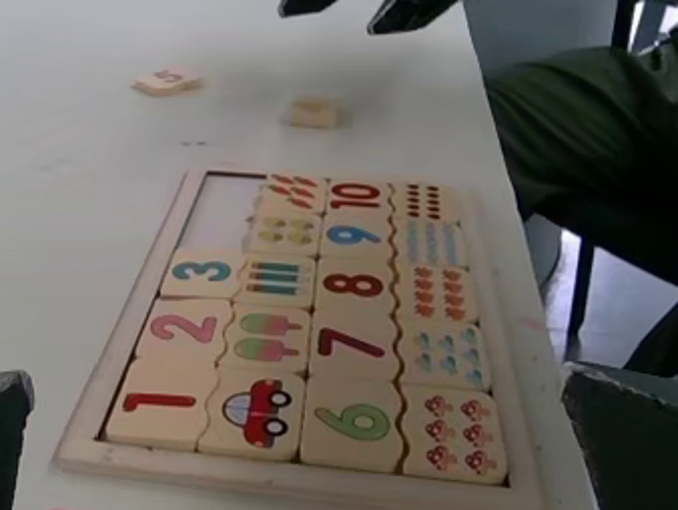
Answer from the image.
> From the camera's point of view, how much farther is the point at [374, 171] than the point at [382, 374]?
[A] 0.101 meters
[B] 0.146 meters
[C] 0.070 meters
B
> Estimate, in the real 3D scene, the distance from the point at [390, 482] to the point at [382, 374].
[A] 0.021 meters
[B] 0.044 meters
B
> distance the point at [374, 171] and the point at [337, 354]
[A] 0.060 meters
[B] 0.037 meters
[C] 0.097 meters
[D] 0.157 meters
D
